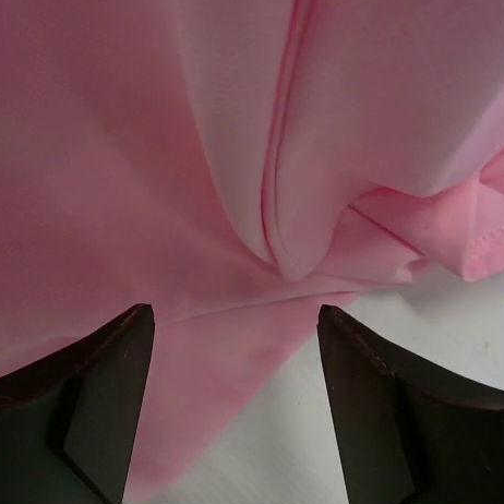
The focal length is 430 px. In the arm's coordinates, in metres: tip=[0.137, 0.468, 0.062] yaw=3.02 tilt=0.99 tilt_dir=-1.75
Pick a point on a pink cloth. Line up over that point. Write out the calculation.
Pink cloth: pixel (142, 155)
Where the gripper would land: (227, 314)
Offset right in the picture ~ -0.039 m
Offset up in the picture ~ 0.073 m
Picture right, in the arm's axes = (cos(yaw), sin(yaw)) = (cos(3.02), sin(3.02)) = (-0.993, 0.121)
Picture up, in the arm's axes = (-sin(yaw), cos(yaw)) = (-0.121, -0.993)
Move = offset right * picture right + offset up * picture up = -0.039 * (-0.993, 0.121) + 0.073 * (-0.121, -0.993) = (0.030, -0.077) m
New position = tip + move = (0.137, 0.468) + (0.030, -0.077) = (0.167, 0.391) m
Length of the move = sqrt(0.030**2 + (-0.077)**2) = 0.083 m
Lined up already (within 0.02 m)? 0.083 >= 0.02, so no
